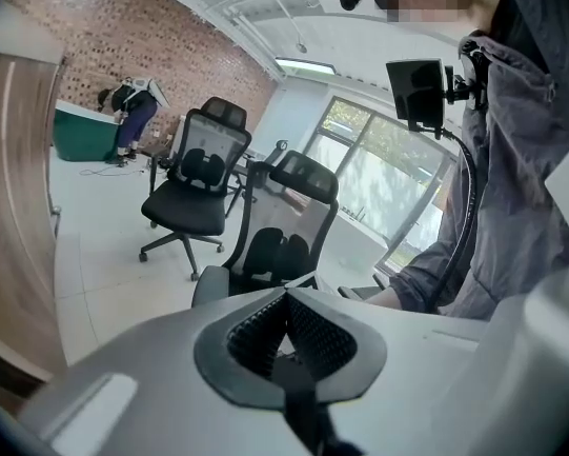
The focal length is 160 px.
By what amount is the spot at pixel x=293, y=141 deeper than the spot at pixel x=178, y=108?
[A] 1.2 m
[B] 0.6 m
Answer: [A]
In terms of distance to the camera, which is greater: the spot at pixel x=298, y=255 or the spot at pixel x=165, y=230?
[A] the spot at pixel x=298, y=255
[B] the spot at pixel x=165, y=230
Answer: [B]
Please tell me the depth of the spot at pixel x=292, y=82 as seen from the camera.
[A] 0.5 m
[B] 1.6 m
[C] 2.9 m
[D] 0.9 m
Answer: [C]
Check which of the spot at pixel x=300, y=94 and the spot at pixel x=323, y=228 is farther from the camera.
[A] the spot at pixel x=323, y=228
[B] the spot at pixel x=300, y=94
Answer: [B]
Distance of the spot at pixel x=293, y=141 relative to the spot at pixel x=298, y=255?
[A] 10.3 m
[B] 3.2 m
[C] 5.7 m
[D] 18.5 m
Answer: [B]
